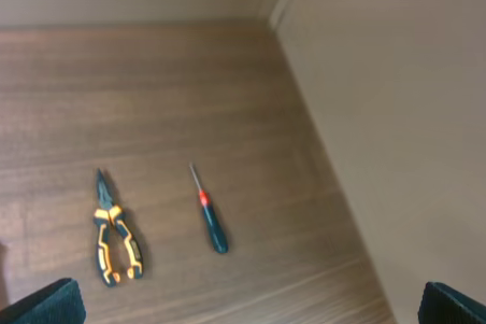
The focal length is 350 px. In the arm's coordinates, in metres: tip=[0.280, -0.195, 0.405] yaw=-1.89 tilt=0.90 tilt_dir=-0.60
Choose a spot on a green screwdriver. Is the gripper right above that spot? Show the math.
Green screwdriver: at (216, 234)
Going straight down, the gripper lands at: (148, 318)
Offset right in the picture ≈ 0.083 m
Offset up in the picture ≈ 0.116 m
Picture right, in the arm's axes = (cos(yaw), sin(yaw)) = (cos(-1.89), sin(-1.89)) = (-0.314, -0.949)
Picture up, in the arm's axes = (-sin(yaw), cos(yaw)) = (0.949, -0.314)
Move = offset right × picture right + offset up × picture up = 0.083 × (-0.314, -0.949) + 0.116 × (0.949, -0.314) = (0.084, -0.115) m
New position = tip + move = (0.280, -0.195) + (0.084, -0.115) = (0.364, -0.310) m
Length of the move = √(0.084² + (-0.115)²) = 0.142 m
Lined up (within 0.02 m)? 0.142 ≥ 0.02, so no
